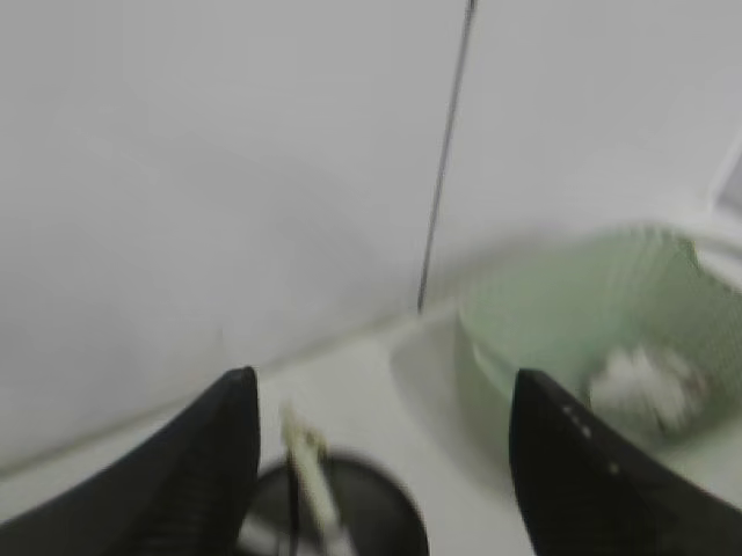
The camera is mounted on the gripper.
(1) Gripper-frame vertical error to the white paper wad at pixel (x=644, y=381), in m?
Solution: 0.139 metres down
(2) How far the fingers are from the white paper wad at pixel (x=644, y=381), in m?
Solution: 0.322 metres
